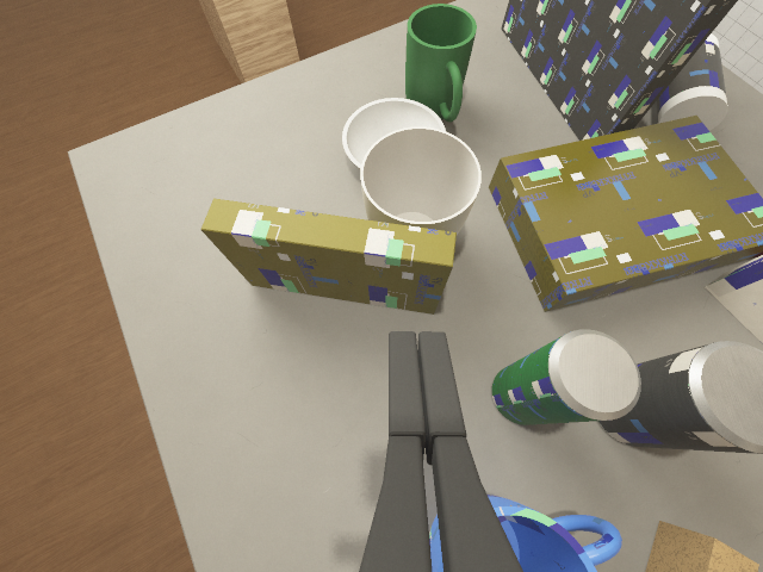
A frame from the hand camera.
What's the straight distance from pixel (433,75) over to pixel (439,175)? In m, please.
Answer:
0.130
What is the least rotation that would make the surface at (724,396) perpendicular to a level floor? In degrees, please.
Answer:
90
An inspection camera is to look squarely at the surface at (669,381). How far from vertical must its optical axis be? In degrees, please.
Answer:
90
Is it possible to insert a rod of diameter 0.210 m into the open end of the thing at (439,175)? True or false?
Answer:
false
